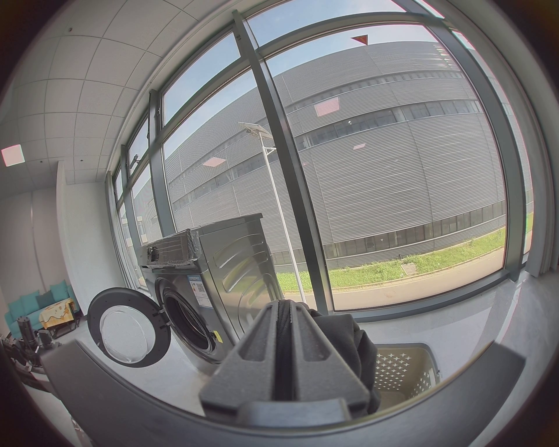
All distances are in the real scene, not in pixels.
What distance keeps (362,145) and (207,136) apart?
119.8cm

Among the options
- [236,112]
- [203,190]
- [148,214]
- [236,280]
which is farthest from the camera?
[148,214]

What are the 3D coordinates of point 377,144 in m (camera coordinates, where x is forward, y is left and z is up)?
(0.653, -0.505, 0.414)

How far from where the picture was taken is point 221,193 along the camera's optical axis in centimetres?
112.8

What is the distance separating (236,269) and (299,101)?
0.962 metres

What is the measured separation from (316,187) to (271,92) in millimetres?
632

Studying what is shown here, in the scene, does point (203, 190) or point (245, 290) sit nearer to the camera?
point (245, 290)

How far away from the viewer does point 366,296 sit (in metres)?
0.837

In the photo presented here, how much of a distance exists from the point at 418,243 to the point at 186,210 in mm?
1867

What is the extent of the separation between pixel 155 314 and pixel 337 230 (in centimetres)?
106.2

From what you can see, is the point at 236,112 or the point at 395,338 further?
the point at 236,112

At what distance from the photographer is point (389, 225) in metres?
0.705

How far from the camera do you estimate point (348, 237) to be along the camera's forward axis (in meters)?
0.803

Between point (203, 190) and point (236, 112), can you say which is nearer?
point (236, 112)

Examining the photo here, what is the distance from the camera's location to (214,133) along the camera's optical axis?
1087mm

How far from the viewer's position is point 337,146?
29.07 inches

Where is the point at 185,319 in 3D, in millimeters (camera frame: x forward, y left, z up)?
(623, 499, -505)

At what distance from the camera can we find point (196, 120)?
1157mm

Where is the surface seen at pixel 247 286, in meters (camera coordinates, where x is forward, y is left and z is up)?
(0.518, 0.122, -0.229)

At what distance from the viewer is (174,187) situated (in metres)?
1.420

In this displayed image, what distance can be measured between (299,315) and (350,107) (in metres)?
0.972

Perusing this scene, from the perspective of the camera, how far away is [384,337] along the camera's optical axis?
2.057 feet

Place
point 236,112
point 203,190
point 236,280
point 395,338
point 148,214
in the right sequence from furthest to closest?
point 148,214, point 203,190, point 236,112, point 395,338, point 236,280
